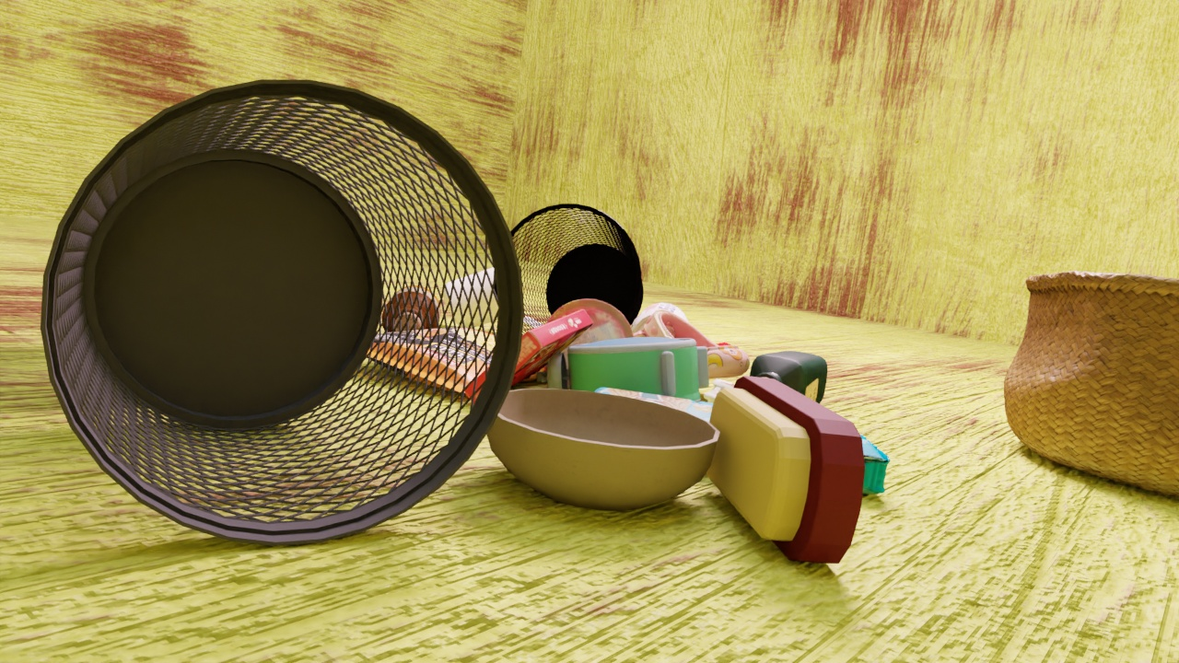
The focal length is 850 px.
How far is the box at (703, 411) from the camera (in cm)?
66.5
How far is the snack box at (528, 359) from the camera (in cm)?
79.2
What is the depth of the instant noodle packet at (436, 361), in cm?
88.4
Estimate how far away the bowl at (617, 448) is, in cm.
55.0
